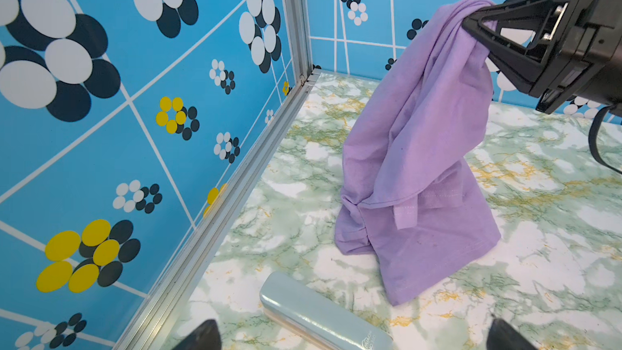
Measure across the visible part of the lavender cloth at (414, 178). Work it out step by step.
True size ≈ 27.2 cm
Opposite edges: (410, 44), (419, 293)
Size in pixels = √((419 - 410)² + (293 - 44)²) = 249 px
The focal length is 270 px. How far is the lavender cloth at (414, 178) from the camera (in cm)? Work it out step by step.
Distance = focal length · true size / size in pixels = 270 · 27.2 / 249 = 29.5 cm
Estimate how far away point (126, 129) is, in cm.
30.3
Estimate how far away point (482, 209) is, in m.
0.390
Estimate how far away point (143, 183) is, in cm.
33.7
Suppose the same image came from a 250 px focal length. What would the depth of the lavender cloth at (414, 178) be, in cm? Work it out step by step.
Distance = focal length · true size / size in pixels = 250 · 27.2 / 249 = 27.3 cm
